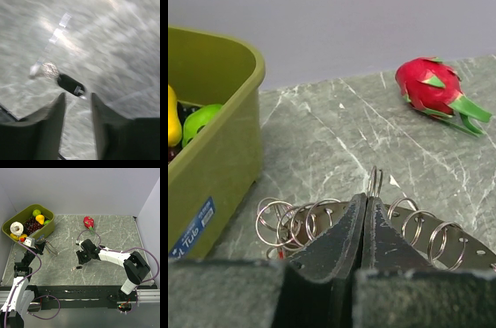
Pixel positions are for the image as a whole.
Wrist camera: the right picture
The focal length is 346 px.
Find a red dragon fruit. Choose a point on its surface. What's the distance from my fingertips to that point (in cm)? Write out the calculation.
Where the fingertips would meet: at (368, 204), depth ~ 14.9 cm
Red dragon fruit: at (432, 86), depth ~ 56.6 cm
Forward = object depth - fingertip depth = 56.6 - 14.9 = 41.7 cm
Right of the fingertips ~ 8.8 cm
Down from the fingertips ~ -14.3 cm
Distance = sqrt(forward**2 + right**2 + down**2) = sqrt(41.7**2 + 8.8**2 + (-14.3)**2) = 45.0 cm
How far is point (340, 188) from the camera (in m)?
0.479
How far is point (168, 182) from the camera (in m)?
0.252
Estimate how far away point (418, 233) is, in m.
0.432
